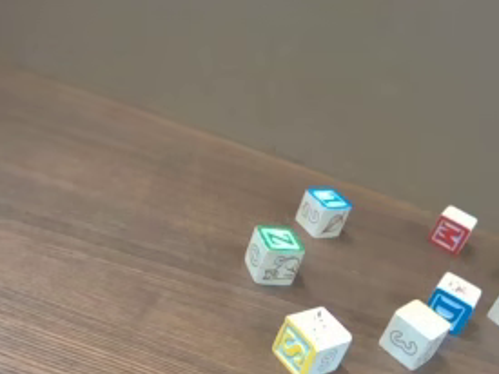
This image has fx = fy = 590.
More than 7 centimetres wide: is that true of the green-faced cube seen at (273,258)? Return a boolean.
False
